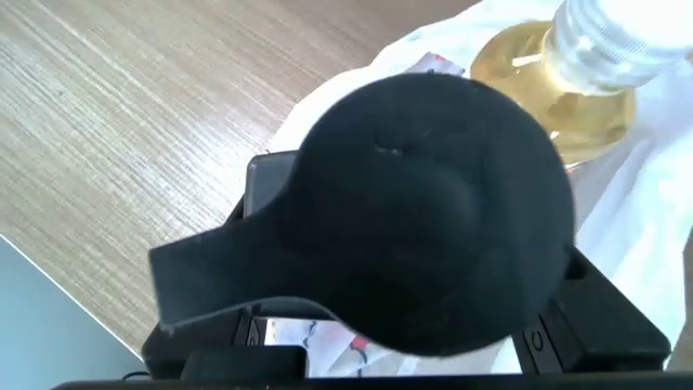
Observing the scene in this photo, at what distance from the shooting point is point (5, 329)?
18.9 centimetres

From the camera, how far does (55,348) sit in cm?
18.9

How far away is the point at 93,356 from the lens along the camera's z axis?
0.624 feet

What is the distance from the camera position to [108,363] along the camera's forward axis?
7.48 inches
